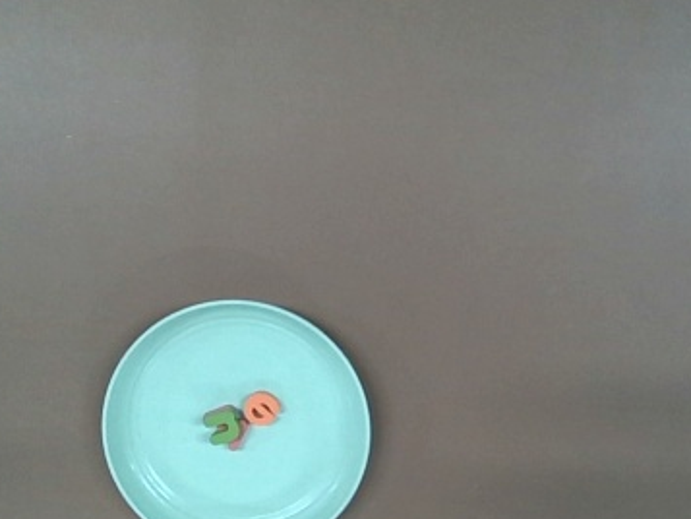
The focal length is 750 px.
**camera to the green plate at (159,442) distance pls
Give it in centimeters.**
56.1 cm

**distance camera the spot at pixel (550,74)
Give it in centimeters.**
54.3 cm

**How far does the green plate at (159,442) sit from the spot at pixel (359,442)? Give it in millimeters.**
154 mm

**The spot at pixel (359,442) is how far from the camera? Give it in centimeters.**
54.9 cm

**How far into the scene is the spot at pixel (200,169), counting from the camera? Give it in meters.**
0.550 m

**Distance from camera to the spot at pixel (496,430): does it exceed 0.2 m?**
yep

